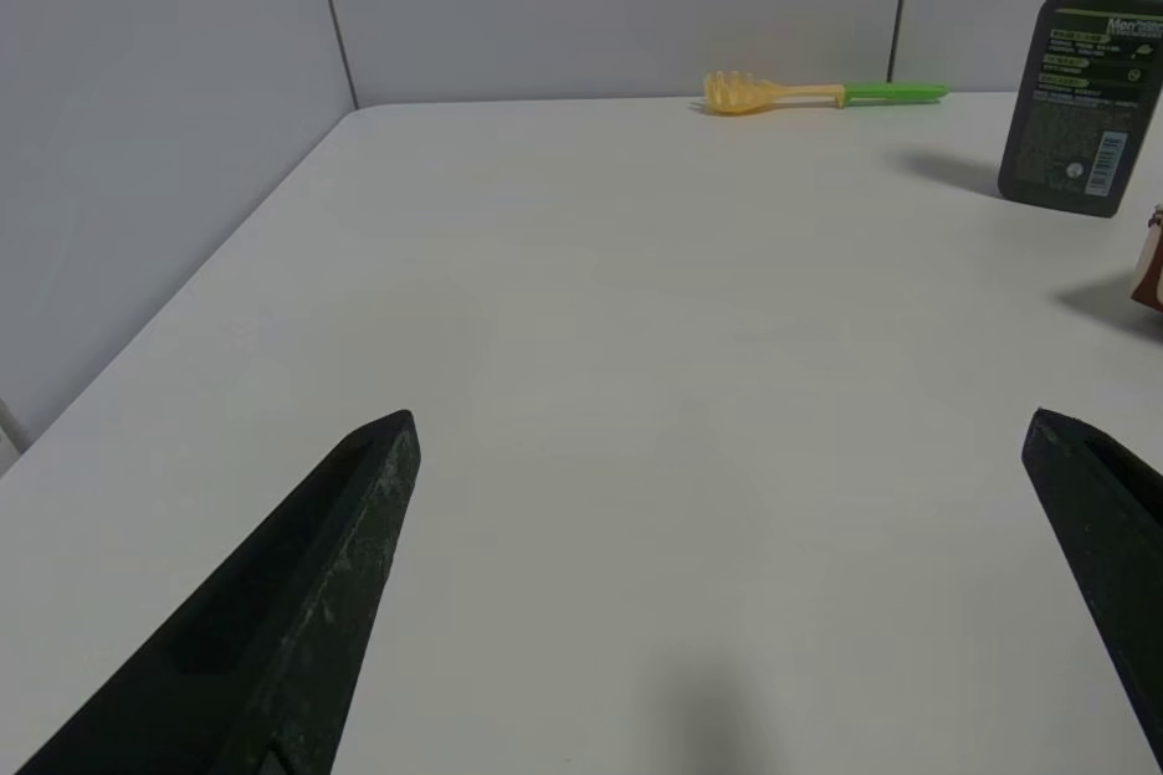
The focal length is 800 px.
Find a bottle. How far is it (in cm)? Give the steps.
Location: (1100, 57)
Edges: (1021, 80), (1152, 113)
Apparent size = √((1152 - 1021)² + (113 - 80)²) = 135 px
Physical size ≈ 6.7 cm
Depth = focal length × physical size / apparent size = 800 × 6.7 / 135 = 39.7 cm
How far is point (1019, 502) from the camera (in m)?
0.280
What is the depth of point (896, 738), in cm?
21.9
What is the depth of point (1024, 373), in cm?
33.7
